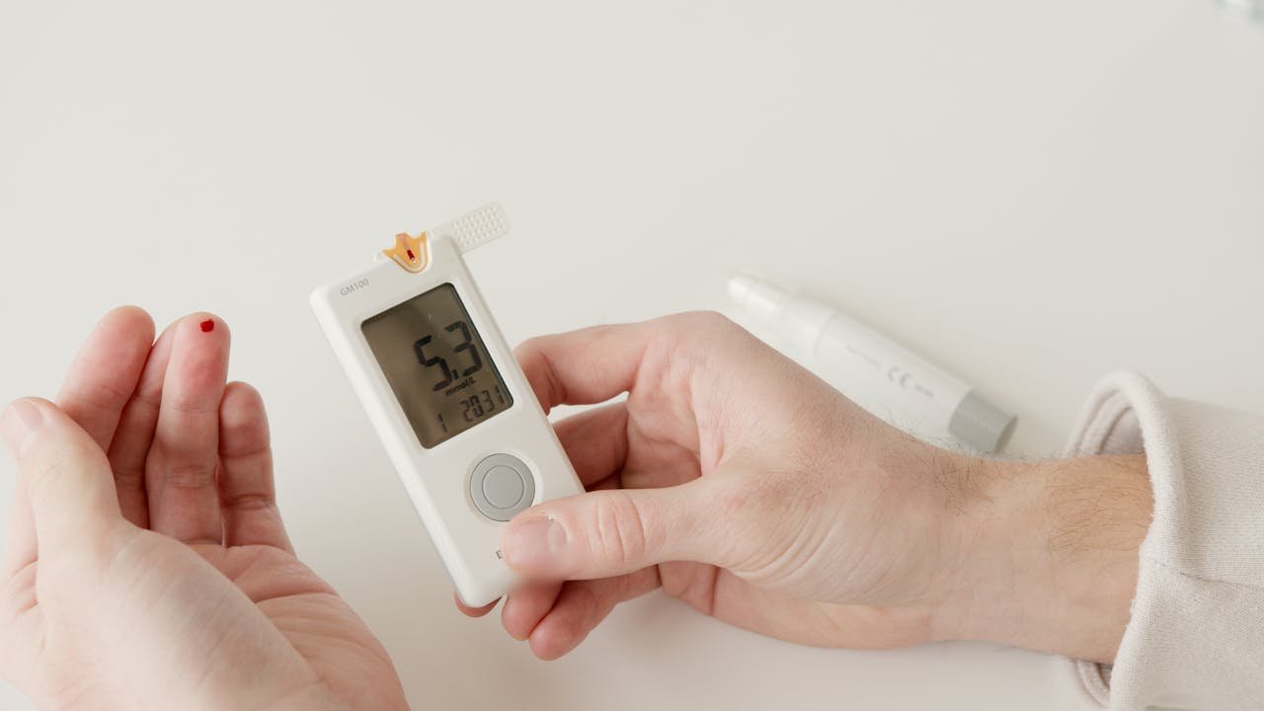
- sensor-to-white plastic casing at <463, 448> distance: 41.1 centimeters
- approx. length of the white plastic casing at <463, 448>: 9.1 centimeters
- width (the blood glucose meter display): 2.7 centimeters
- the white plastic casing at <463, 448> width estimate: 4.1 centimeters
